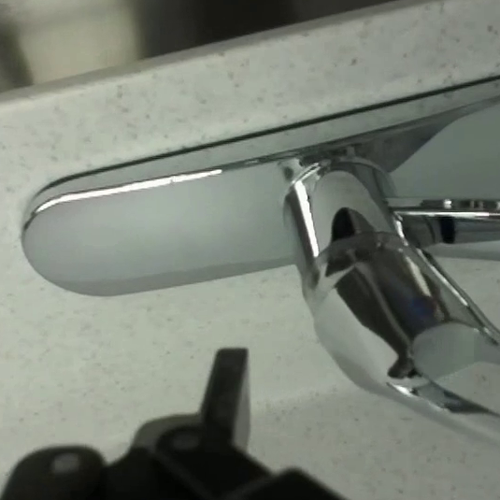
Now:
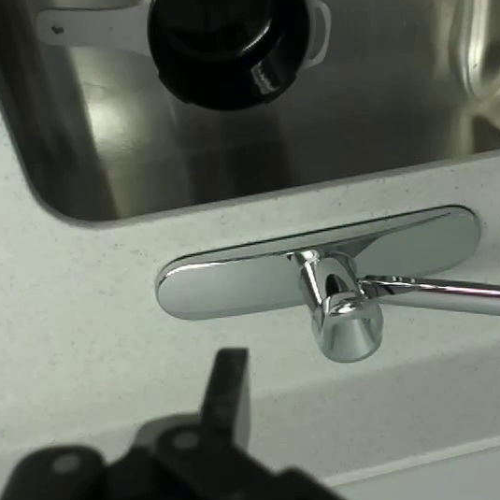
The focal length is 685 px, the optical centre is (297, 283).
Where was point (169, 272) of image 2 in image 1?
[37, 209]
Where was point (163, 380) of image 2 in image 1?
[85, 393]
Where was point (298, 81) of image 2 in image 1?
out of view
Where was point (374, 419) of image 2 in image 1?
[438, 453]
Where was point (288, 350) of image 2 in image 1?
[291, 339]
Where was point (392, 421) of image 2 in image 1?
[469, 459]
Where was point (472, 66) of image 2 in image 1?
out of view
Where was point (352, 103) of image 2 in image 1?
out of view
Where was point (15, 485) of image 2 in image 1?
on the gripper
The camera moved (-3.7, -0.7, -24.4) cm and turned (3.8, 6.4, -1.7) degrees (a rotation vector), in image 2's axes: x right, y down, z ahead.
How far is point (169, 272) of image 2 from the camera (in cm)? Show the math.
Same point in image 1: (37, 209)
Lens distortion: small
Without the rotation = (37, 209) rotated by (-3.8, -6.4, 1.7) degrees = (-51, 243)
Shift in x = -51 - 169 = -220 px
Pixels from centre = -51 - 297 = -348 px
Depth = (focal length * move right - pixels from centre * move ahead) / shift = (685 * (-3.7) - (-348) * (-24.4)) / (-220) = (-2534.5 - 8491.2) / (-220) = -11025.7 / (-220) = 50.1 cm
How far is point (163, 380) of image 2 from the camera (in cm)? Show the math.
Same point in image 1: (85, 393)
Lens distortion: small
Without the rotation = (85, 393) rotated by (-3.8, -6.4, 1.7) degrees = (-10, 438)
Shift in x = -10 - 163 = -173 px
Pixels from centre = -10 - 297 = -307 px
Depth = (focal length * move right - pixels from centre * move ahead) / shift = (685 * (-3.7) - (-307) * (-24.4)) / (-173) = (-2534.5 - 7490.8) / (-173) = -10025.3 / (-173) = 57.9 cm
